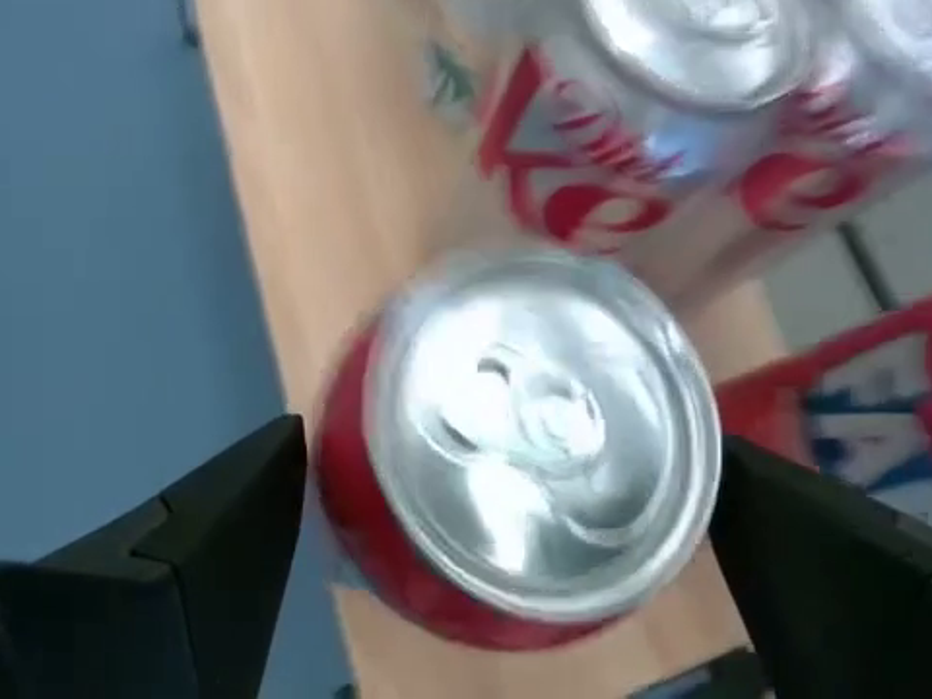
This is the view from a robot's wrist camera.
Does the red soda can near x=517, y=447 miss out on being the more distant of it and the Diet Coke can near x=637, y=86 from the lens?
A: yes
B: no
A: yes
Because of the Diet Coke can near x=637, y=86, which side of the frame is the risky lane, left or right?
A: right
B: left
A: right
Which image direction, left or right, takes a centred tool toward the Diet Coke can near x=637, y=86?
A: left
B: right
B: right
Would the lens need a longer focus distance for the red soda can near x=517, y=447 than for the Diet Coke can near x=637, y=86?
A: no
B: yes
A: no
